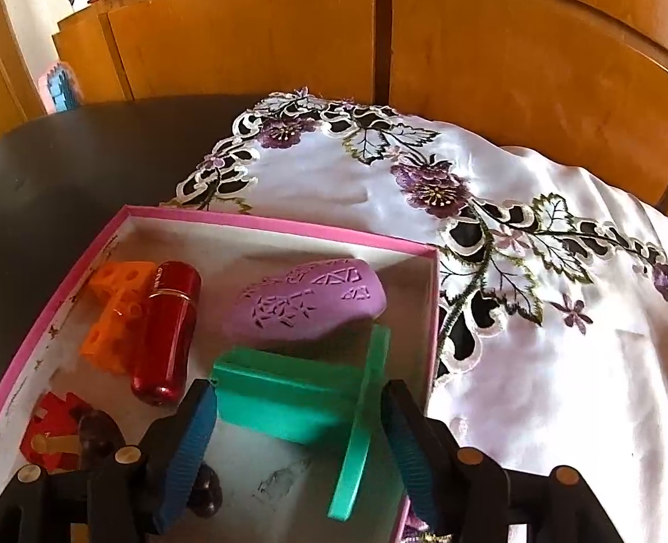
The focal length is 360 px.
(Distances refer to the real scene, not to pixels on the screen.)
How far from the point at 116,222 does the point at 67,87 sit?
632mm

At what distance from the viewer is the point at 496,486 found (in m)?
0.064

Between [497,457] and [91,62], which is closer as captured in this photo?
[497,457]

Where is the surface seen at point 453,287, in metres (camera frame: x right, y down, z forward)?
(0.066, 0.008, 0.187)

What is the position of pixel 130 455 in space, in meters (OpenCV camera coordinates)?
(-0.049, 0.045, 0.067)

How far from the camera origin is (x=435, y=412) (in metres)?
0.145

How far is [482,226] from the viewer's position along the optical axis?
0.709 ft

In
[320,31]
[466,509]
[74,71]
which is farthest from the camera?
[74,71]

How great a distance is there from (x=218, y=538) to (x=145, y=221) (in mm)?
177

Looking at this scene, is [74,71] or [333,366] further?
[74,71]

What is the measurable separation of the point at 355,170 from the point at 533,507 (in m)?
0.228

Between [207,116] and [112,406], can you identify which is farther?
[207,116]

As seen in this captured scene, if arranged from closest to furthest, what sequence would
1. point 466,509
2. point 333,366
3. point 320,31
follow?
point 466,509
point 333,366
point 320,31

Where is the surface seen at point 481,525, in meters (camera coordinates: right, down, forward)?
(0.031, 0.049, 0.053)

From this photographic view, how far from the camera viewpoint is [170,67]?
15.14 inches

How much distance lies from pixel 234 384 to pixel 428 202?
171 millimetres

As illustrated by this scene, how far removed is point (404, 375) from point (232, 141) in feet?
0.794

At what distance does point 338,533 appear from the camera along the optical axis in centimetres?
10.8

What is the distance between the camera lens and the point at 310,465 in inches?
4.94

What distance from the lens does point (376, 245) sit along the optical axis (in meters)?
0.168

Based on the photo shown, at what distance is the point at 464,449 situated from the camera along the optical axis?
7.8 centimetres

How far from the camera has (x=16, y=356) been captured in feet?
0.397

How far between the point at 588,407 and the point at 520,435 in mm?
48
